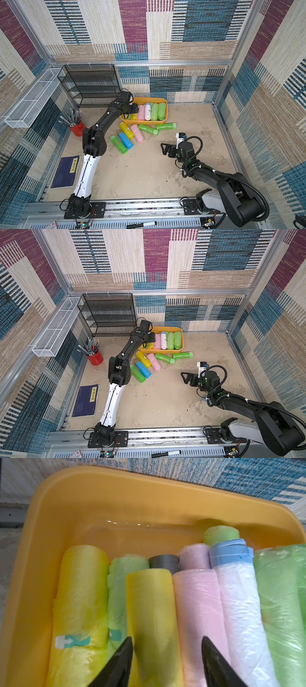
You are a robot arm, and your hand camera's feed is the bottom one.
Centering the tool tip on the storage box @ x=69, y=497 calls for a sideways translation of 3.9 inches left.
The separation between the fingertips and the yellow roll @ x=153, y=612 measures 0.9 inches.
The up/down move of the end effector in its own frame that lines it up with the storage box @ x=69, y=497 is 3.5 inches up.
